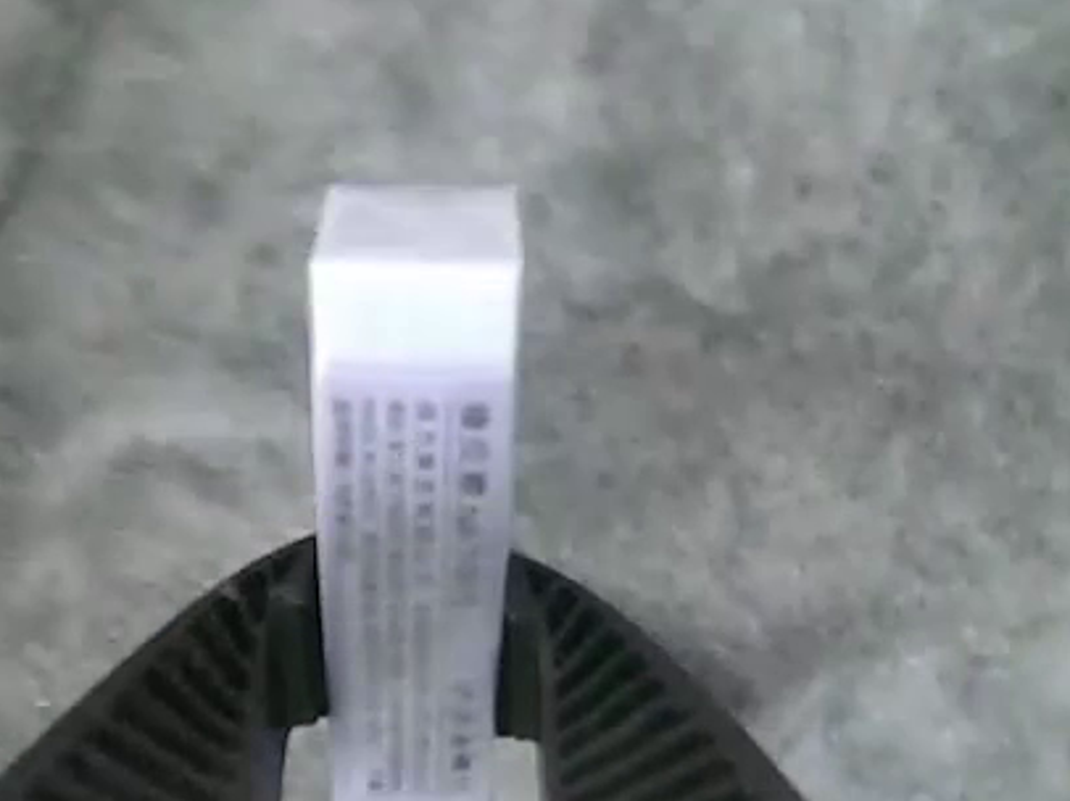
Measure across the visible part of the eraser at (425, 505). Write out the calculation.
True size: about 1.9 cm
Opposite edges: (317, 503), (512, 507)
Apparent size = sqrt((512 - 317)^2 + (507 - 503)^2) = 195 px
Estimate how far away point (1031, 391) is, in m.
0.147
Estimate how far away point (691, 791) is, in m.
0.095
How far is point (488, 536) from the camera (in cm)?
11.6
